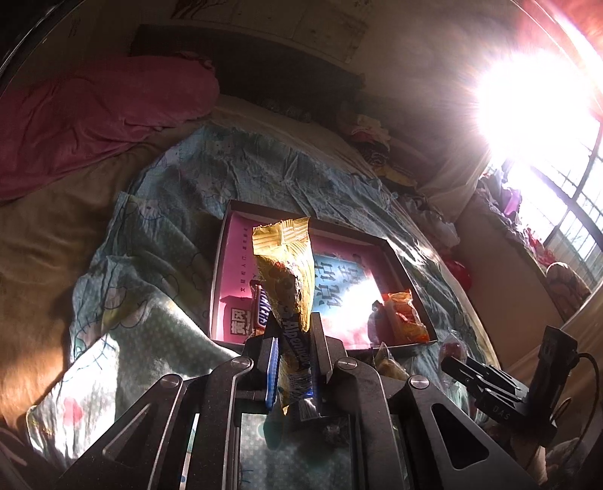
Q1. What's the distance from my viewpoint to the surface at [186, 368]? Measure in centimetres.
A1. Estimated at 16.0 centimetres.

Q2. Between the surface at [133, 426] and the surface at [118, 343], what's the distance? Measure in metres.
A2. Roughly 0.157 metres in a straight line.

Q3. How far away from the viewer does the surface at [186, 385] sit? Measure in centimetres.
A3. I'd say 6.5 centimetres.

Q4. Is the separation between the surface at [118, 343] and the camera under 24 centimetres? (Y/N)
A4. Y

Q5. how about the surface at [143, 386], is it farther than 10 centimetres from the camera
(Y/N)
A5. Y

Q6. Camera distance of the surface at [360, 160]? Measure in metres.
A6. I'd estimate 1.119 metres.

